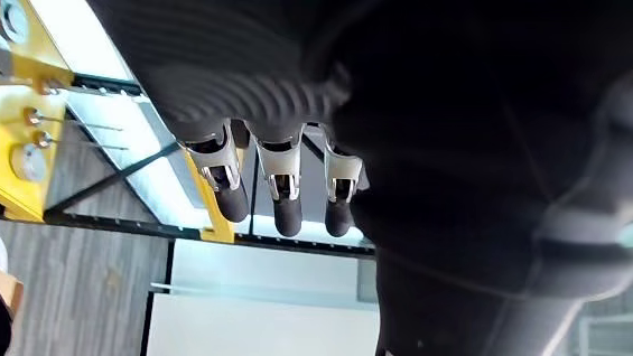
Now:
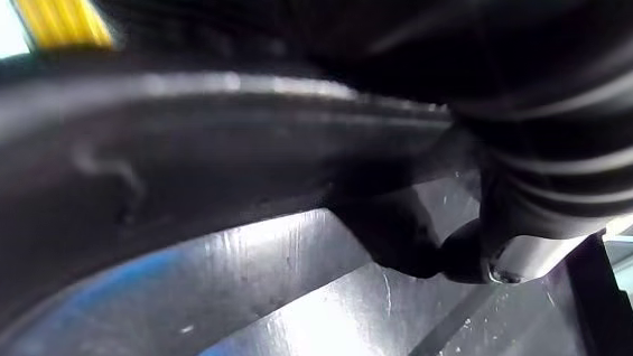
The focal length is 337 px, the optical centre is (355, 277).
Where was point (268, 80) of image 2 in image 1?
out of view
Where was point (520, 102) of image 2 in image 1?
on the gripper
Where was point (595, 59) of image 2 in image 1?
on the gripper
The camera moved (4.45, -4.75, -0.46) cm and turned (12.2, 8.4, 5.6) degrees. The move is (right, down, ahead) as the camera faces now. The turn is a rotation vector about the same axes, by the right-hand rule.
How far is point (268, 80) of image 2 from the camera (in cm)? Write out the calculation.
In image 1: out of view, so can't triangulate
Depth ≈ 6.5 cm
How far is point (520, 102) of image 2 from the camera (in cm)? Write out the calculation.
In image 1: it moves with the camera, so can't triangulate
Depth ≈ 5.6 cm
